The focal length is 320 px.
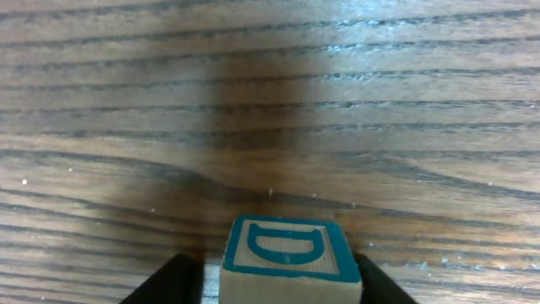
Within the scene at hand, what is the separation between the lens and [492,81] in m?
0.085

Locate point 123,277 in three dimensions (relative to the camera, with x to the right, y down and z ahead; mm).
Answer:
(-46, 39, 98)

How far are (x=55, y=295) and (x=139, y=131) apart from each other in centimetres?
6.2

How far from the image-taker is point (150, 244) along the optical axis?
9.5 centimetres

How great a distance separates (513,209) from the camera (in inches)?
3.66

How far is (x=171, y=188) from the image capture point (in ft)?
0.300

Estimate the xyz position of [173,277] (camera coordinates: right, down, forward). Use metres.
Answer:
(-0.023, 0.031, 0.077)

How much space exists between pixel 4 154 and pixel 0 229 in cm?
2.4

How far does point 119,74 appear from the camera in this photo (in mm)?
84

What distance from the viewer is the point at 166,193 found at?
0.301 ft

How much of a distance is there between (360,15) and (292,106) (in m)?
0.028

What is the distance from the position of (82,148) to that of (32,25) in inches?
1.32

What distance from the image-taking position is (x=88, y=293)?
0.099 m

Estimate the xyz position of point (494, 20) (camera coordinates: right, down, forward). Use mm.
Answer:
(56, -33, 82)

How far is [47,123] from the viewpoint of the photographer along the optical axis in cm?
8.7

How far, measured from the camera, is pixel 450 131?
88mm

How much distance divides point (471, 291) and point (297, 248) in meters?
0.063
